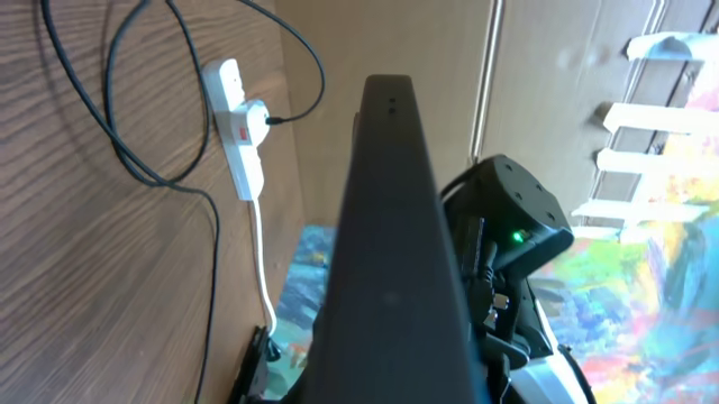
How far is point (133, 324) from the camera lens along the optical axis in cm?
32.8

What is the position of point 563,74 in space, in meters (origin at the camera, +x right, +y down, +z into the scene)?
(0.433, -0.274, 0.773)

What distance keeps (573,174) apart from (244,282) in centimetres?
80.1

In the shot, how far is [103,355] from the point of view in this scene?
0.965 feet

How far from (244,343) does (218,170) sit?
28.7cm

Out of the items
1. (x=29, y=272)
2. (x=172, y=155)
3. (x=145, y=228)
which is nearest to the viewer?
(x=29, y=272)

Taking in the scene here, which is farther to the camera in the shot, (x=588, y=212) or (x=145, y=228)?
(x=588, y=212)

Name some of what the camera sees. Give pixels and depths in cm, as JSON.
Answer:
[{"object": "socket", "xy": [239, 128], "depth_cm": 46.9}]

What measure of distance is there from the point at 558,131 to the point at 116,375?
908 millimetres

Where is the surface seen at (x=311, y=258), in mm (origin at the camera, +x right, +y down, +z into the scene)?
(-145, 166, 1090)

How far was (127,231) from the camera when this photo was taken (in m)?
0.32

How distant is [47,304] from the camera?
24.6 centimetres

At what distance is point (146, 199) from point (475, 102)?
27.06 inches

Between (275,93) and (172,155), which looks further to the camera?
(275,93)

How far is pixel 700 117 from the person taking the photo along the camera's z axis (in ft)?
2.65

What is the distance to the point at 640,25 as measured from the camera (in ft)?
2.37

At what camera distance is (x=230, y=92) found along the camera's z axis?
470 mm

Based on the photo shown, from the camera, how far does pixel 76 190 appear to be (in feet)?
0.88
